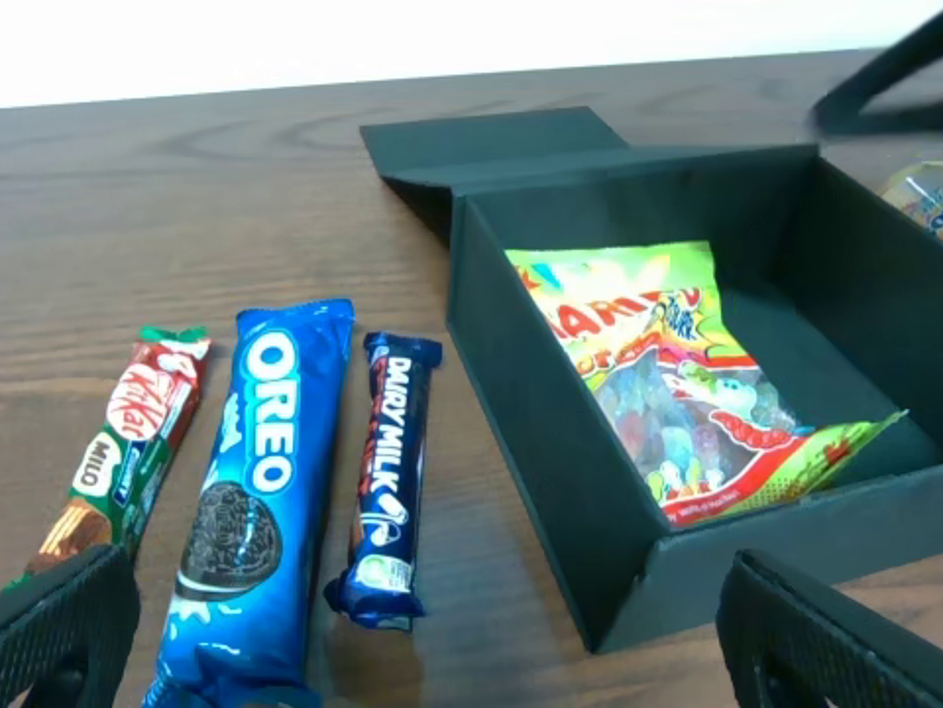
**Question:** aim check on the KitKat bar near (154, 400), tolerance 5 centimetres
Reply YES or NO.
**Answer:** NO.

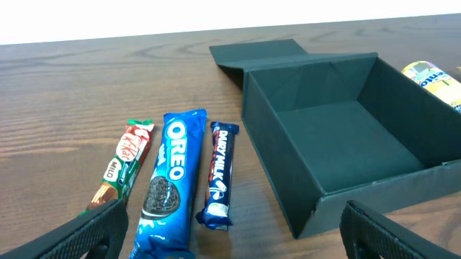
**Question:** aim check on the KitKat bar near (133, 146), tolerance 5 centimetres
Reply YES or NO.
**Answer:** NO.

